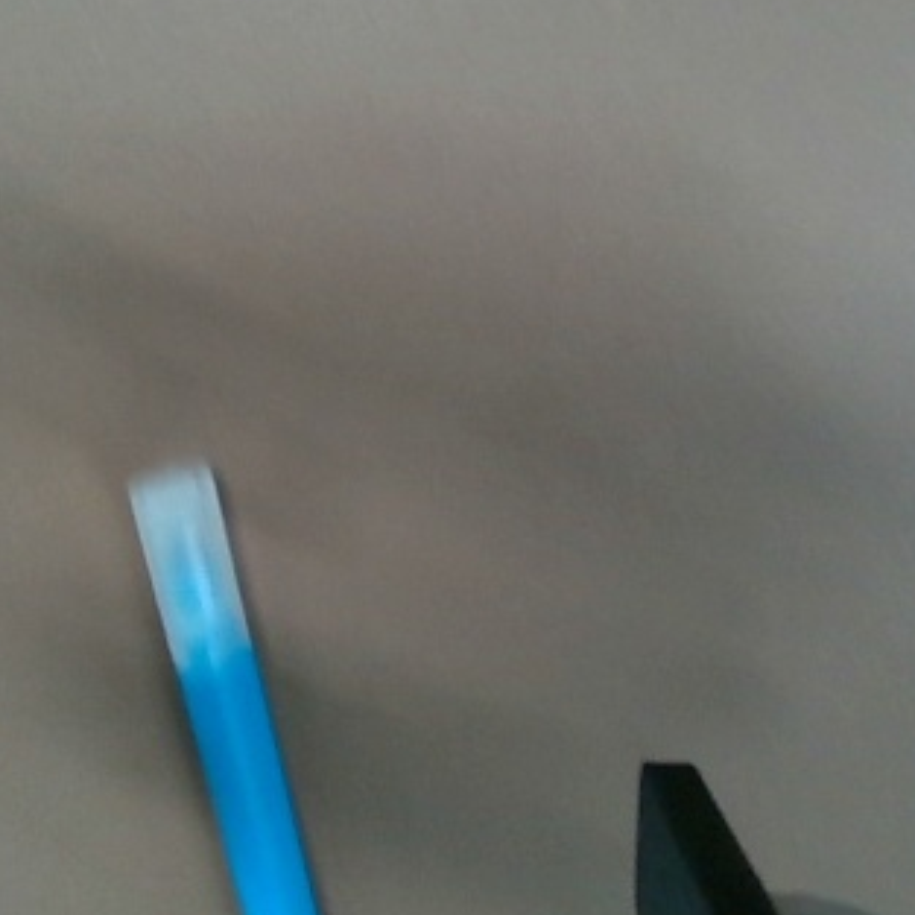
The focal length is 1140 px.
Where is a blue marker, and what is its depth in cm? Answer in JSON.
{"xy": [173, 504], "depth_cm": 20.8}
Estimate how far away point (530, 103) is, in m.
0.187
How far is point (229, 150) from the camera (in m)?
0.190
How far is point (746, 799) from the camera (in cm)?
23.2
